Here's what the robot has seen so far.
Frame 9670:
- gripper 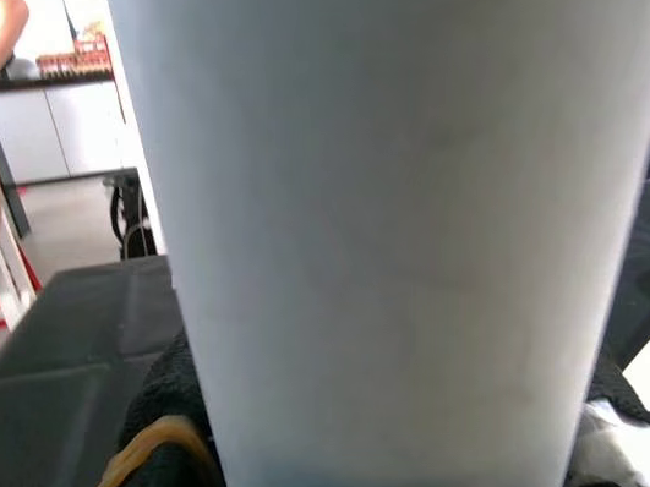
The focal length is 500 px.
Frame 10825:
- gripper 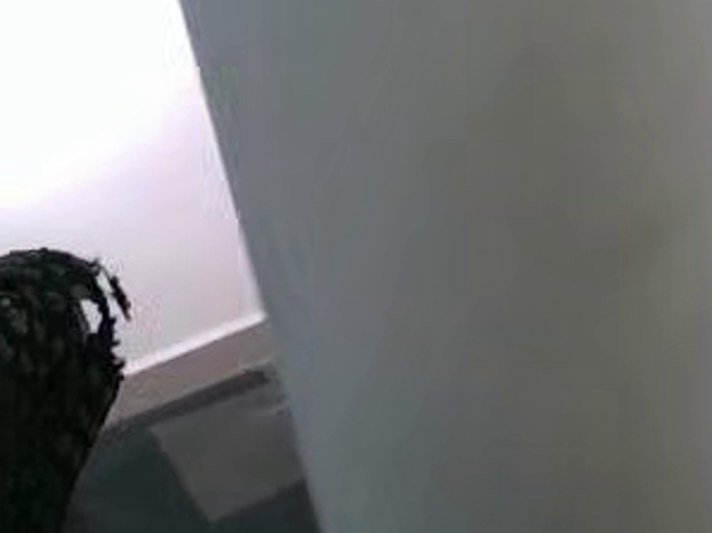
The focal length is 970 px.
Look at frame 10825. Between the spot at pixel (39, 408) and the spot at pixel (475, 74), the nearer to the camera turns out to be the spot at pixel (475, 74).
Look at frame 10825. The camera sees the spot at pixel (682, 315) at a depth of five centimetres.
